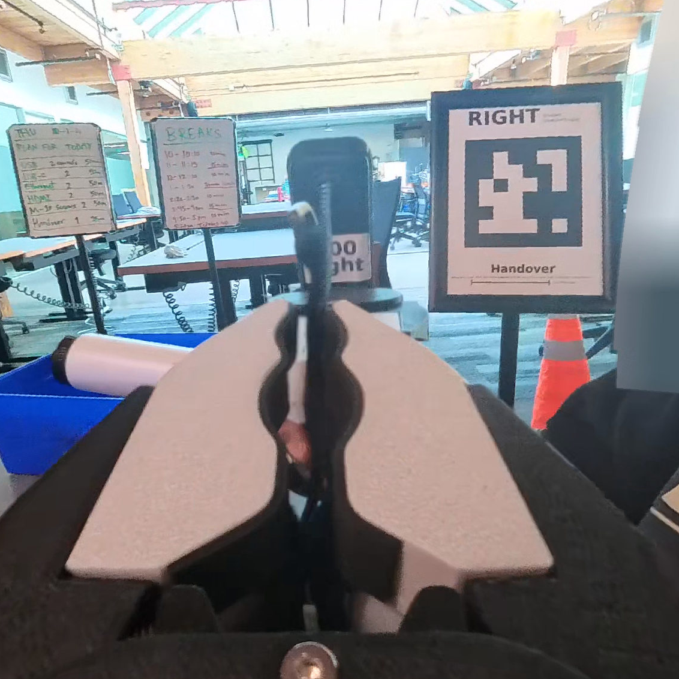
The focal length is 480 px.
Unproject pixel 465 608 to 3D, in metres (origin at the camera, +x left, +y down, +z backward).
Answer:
(-0.016, 0.034, -0.061)

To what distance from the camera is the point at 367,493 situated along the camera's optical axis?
2.89 inches

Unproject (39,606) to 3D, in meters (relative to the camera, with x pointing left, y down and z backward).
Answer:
(0.037, 0.033, -0.057)

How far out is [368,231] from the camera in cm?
27.3

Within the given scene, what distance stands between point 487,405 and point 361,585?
0.039 metres

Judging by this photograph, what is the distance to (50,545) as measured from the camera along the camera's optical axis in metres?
0.064

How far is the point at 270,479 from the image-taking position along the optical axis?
7.5cm

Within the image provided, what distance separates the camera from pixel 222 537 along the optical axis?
6.6 cm

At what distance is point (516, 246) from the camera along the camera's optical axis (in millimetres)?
661

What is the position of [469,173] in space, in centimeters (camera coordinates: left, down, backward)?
(-17.6, -22.8, -67.4)

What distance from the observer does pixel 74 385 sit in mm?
577

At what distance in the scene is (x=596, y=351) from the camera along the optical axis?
256.8cm

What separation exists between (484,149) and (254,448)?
2.263ft

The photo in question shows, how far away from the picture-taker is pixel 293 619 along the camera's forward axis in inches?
4.99
